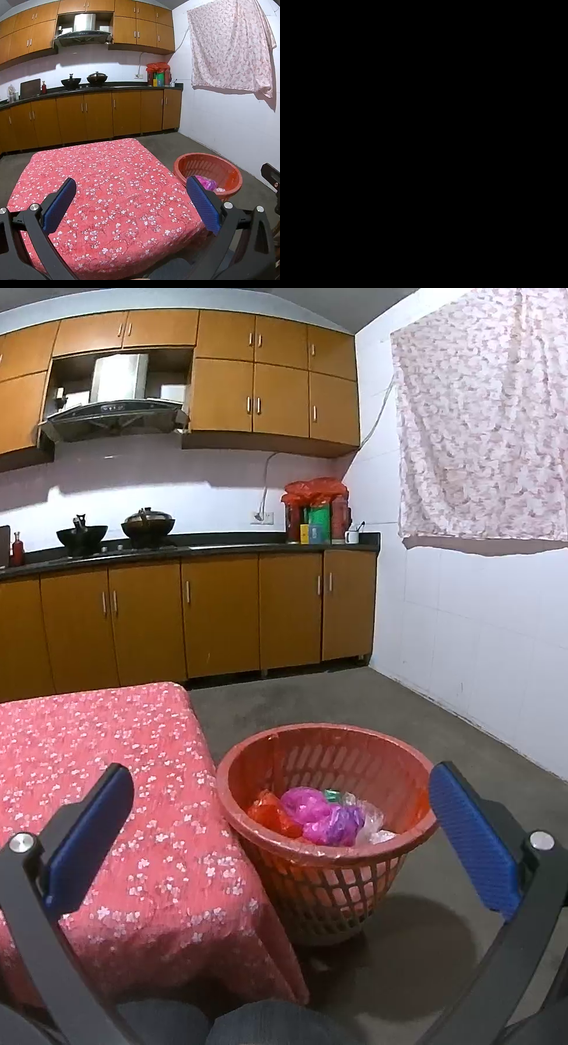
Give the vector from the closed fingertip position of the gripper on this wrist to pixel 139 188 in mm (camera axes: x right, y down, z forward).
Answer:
(6, 101, 227)

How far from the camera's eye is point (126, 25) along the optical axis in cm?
148.4

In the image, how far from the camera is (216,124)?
5.039ft

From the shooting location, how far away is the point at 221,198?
30.7 cm

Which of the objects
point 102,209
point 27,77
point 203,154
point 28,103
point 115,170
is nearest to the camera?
point 102,209

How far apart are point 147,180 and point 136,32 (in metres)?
2.169

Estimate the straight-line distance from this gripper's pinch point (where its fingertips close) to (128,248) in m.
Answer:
0.180

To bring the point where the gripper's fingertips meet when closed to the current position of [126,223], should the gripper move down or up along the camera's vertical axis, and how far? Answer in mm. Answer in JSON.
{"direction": "down", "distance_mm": 146}

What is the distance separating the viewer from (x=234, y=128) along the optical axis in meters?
1.277

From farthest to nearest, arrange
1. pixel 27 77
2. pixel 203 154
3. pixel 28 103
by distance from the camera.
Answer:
pixel 27 77
pixel 28 103
pixel 203 154

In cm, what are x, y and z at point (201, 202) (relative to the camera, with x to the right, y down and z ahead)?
(4.6, 4.5, 8.3)

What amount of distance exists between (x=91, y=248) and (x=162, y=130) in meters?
2.213

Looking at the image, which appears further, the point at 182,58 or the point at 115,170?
the point at 182,58

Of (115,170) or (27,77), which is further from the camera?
(27,77)

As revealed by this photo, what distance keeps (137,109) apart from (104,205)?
1.696m

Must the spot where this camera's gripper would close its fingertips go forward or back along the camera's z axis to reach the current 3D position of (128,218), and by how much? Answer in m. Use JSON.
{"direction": "forward", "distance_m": 0.127}

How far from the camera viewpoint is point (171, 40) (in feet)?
5.998

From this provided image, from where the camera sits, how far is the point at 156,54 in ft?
7.203

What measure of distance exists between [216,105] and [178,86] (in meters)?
0.831

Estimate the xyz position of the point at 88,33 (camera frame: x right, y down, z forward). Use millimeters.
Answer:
(-681, -1483, 1304)

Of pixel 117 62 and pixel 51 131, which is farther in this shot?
pixel 117 62

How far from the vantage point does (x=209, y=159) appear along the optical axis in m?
0.543

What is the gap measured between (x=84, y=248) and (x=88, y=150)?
17.34 inches

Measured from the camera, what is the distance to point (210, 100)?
154.2 cm

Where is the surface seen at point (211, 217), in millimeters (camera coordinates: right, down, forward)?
(47, 49, 66)

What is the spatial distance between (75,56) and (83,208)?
7.511ft

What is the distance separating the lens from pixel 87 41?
156.7 centimetres
